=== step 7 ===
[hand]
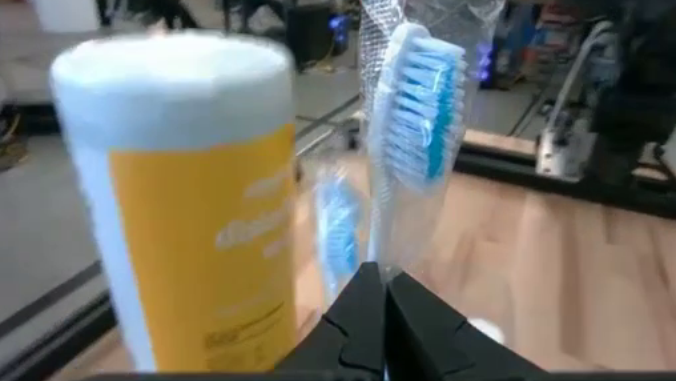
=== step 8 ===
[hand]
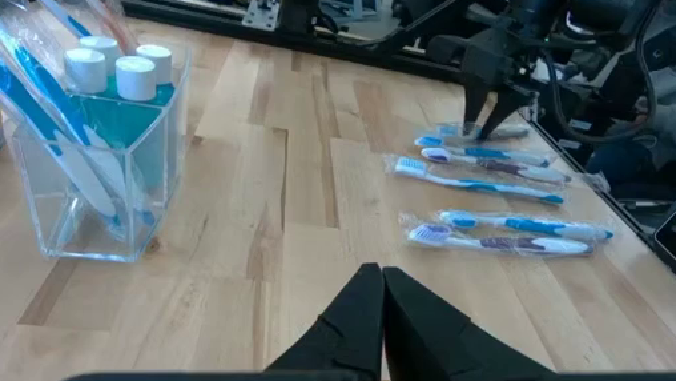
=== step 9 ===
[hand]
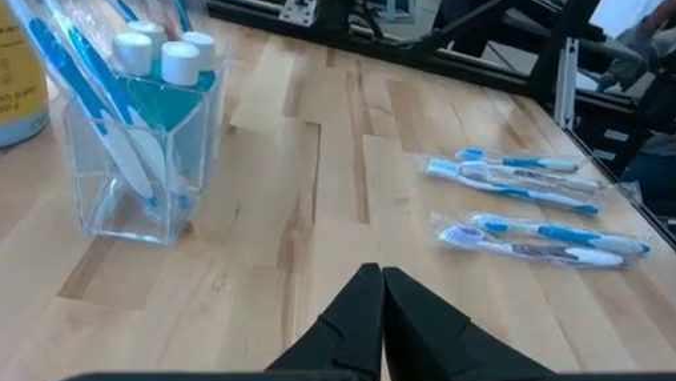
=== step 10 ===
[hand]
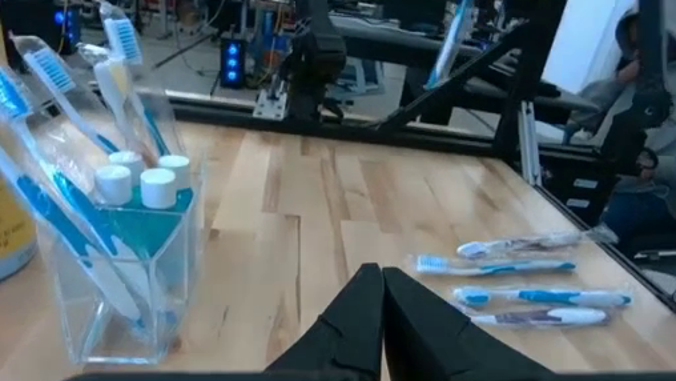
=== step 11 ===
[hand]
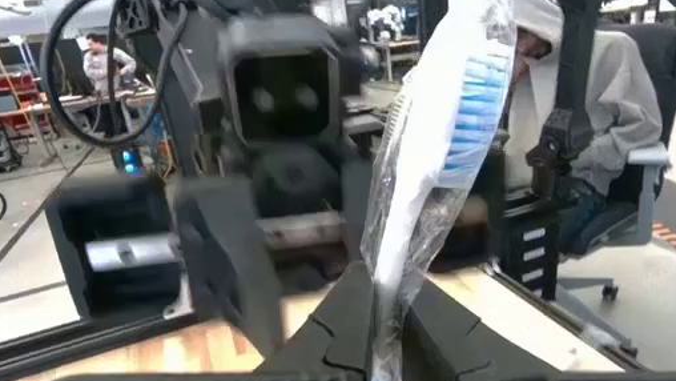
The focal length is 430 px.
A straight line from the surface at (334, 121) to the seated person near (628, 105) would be 141.9 centimeters long.
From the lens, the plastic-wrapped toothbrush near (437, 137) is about 8.0 centimeters away.
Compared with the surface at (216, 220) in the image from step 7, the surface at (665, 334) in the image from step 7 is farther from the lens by 17.1 centimeters.
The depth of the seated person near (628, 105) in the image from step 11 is 128.4 centimeters.
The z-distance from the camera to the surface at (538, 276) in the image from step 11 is 75.6 centimeters.
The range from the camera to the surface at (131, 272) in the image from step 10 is 25.3 centimeters.
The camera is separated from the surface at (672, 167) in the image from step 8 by 126.4 centimeters.
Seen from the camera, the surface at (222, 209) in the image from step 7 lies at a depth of 19.4 centimeters.
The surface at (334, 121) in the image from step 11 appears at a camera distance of 18.8 centimeters.
